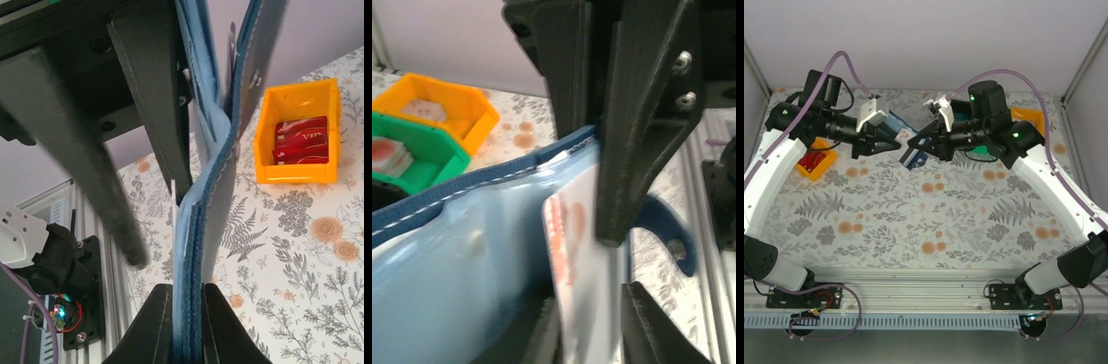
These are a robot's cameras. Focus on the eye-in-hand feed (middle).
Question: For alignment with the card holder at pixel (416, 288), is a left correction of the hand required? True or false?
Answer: True

